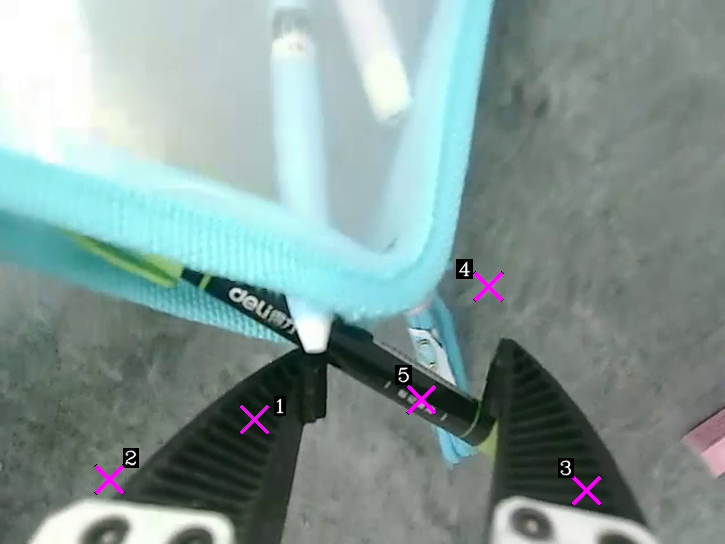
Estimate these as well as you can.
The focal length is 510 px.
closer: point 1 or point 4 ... Point 1.
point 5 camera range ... 0.126 meters.
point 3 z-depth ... 0.082 meters.
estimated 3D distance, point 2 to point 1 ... 0.186 meters.
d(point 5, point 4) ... 0.114 meters.
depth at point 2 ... 0.240 meters.
